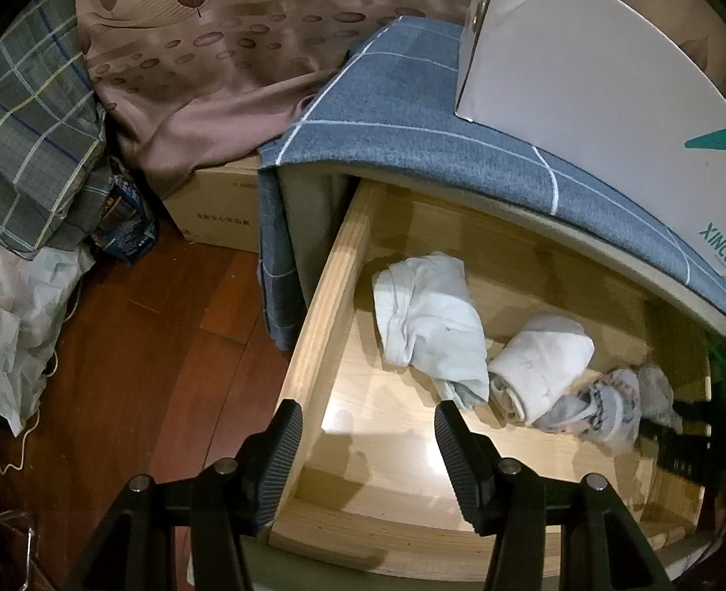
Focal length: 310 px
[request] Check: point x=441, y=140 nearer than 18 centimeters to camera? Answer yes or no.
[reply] Yes
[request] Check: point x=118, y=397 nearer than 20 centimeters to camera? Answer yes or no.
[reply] No
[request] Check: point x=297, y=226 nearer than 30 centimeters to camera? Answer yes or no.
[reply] Yes
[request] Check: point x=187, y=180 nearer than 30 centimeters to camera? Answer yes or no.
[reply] No
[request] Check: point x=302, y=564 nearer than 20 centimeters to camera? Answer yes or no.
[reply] Yes
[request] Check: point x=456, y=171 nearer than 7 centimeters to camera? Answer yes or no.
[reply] No
